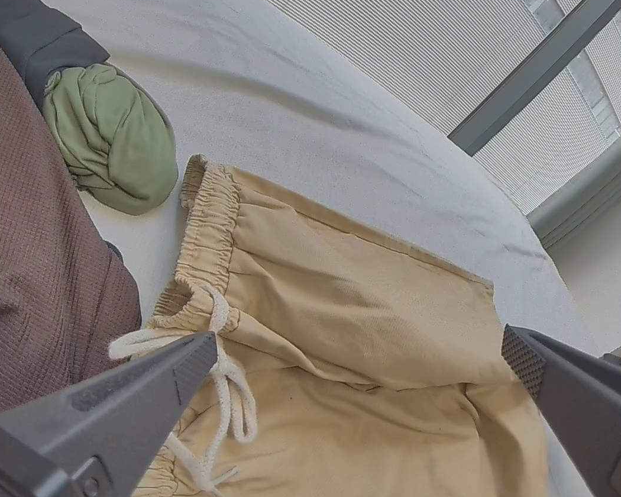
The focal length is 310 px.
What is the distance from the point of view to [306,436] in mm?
192

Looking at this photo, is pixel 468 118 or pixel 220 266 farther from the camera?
pixel 468 118

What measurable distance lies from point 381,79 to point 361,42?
0.603 feet

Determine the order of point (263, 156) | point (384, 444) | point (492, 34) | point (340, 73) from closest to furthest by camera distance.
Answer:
point (384, 444), point (263, 156), point (340, 73), point (492, 34)

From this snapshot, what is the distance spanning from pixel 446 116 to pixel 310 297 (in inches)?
54.89

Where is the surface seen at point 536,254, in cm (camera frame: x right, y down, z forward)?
(79.0, 5.3, 91.9)

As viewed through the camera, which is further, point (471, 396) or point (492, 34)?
point (492, 34)

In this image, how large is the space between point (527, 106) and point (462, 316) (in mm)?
1273

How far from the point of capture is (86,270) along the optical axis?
6.41 inches

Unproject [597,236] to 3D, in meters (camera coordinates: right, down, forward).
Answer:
(1.763, 0.018, 1.431)

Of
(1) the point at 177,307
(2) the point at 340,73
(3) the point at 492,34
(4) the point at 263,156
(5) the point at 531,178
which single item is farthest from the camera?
(5) the point at 531,178

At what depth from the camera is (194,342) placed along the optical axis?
9.3cm

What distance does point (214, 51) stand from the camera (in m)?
0.390

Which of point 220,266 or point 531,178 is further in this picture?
point 531,178

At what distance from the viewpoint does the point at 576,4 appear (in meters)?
0.751

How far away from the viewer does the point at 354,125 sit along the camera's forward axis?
0.547m

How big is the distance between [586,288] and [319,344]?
2103mm

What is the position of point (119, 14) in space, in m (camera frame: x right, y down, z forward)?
(-0.266, -0.286, 0.296)

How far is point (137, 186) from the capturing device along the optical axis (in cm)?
20.2

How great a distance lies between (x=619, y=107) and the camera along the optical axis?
3.338 feet

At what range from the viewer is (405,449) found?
8.82 inches

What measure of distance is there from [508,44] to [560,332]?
1178mm

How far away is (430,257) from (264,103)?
0.316 meters
